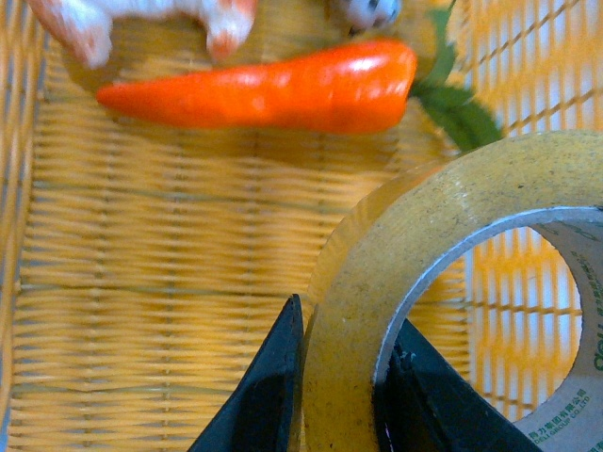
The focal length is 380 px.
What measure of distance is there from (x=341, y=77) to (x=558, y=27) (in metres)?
0.104

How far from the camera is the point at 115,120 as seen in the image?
0.177m

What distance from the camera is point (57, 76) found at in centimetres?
17.5

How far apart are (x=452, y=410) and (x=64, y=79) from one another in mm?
205

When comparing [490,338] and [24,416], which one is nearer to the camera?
[24,416]

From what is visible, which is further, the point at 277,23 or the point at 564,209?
the point at 277,23

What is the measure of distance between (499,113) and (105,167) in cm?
19.6

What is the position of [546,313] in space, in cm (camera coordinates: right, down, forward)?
(10.8, 3.6, 16.4)

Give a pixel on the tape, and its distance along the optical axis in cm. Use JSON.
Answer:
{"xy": [424, 227], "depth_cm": 7.3}

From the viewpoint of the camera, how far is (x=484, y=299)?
7.40 inches

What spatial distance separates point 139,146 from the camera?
0.177 metres

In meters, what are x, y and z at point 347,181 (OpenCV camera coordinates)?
(0.023, -0.025, 0.190)

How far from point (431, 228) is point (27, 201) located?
0.175 metres

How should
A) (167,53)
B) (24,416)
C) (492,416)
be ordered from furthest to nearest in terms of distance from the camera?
(167,53)
(24,416)
(492,416)

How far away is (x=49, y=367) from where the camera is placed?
16.1 cm

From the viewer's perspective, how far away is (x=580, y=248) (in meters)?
0.105

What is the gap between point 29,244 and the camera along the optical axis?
0.542ft

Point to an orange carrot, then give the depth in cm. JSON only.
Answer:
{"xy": [274, 87], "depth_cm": 16.1}

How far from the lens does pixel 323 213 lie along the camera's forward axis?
18.7cm
